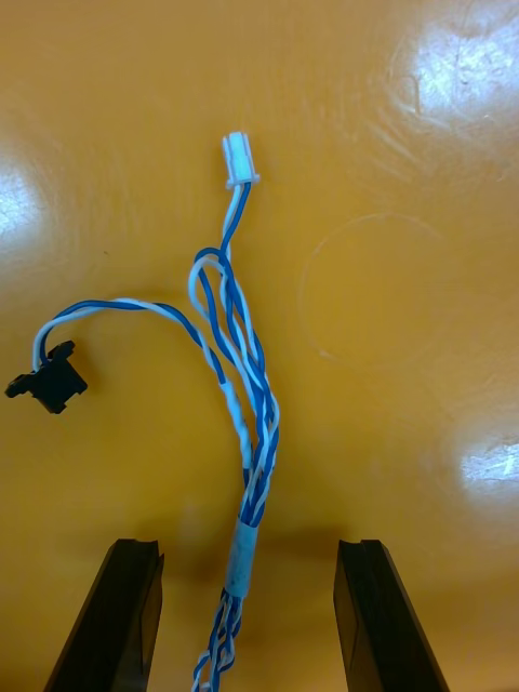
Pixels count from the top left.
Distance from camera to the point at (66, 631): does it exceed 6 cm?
Yes

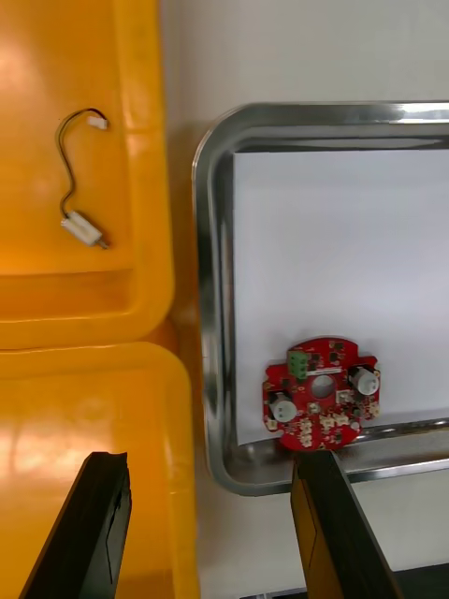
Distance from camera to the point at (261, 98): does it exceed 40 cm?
No

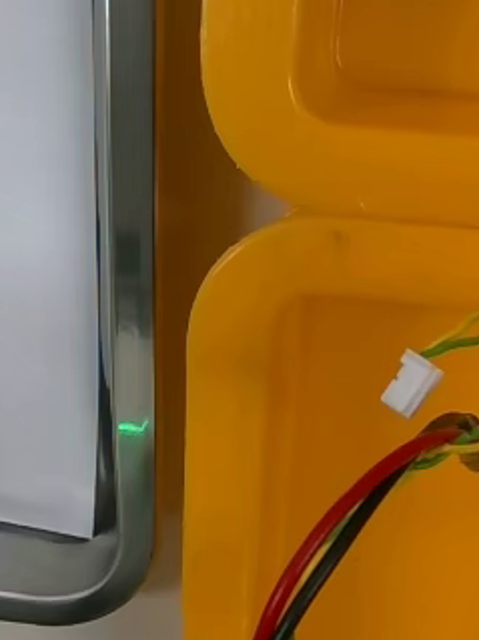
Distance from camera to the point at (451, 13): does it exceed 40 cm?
No

